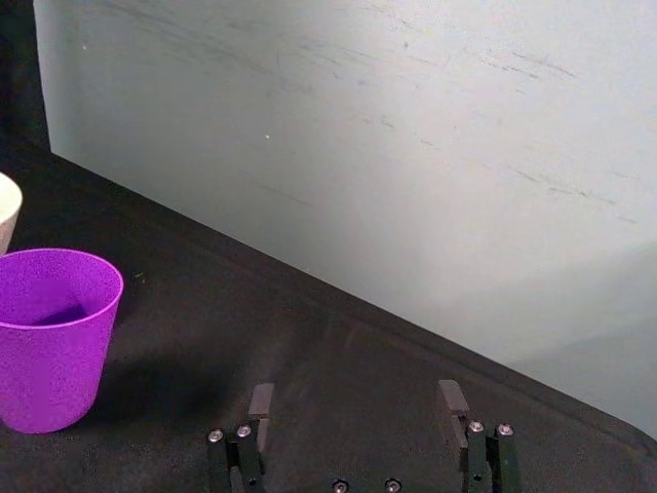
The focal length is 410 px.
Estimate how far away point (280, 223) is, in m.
0.775
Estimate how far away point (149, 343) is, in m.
0.299
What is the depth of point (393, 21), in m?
0.596
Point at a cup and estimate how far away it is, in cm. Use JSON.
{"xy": [60, 295], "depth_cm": 22.4}
